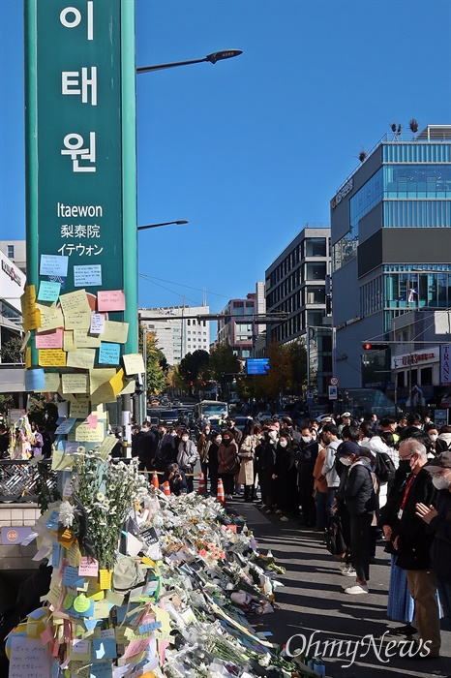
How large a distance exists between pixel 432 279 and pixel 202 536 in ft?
222

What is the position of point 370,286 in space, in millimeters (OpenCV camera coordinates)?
(13673, -4985, 79312)

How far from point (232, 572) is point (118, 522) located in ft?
15.3

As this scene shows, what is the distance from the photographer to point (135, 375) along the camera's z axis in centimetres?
576

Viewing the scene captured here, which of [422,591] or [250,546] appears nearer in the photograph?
[422,591]

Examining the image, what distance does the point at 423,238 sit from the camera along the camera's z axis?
74.3 metres

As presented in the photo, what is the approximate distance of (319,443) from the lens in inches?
611

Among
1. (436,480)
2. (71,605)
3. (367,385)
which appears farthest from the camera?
(367,385)

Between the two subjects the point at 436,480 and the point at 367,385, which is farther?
the point at 367,385

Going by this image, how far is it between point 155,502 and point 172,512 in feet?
4.37

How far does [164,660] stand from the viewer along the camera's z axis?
5.50 meters

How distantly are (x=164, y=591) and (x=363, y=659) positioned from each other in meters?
2.65

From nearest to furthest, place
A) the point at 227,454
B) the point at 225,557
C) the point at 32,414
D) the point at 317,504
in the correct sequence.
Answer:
the point at 225,557, the point at 317,504, the point at 227,454, the point at 32,414

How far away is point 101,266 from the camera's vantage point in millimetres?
5652

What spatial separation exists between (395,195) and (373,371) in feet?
52.9

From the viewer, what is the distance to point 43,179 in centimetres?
567

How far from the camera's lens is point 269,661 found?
6.54 m

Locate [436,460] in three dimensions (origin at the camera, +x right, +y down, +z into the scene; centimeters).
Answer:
(180, 103, 714)

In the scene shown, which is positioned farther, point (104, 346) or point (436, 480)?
point (436, 480)

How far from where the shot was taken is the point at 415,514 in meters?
7.47

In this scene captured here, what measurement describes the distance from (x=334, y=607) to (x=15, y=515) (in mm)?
3804

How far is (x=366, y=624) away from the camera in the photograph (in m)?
8.93

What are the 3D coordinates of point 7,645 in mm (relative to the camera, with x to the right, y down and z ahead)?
(-1465, 2056, 5633)
